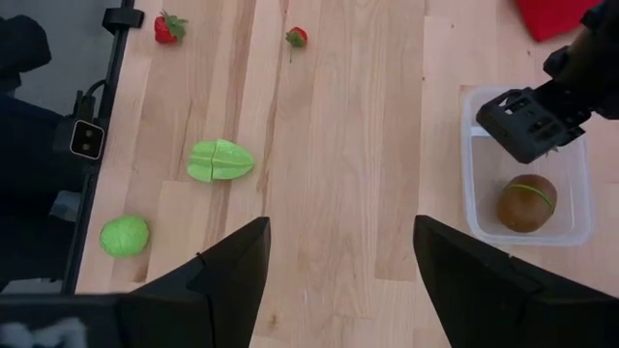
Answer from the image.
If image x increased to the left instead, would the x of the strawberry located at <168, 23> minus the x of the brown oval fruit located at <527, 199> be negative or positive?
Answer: positive
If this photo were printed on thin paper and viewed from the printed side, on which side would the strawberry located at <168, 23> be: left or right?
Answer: left
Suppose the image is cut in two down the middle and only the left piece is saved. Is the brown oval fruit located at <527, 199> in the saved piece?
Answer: no
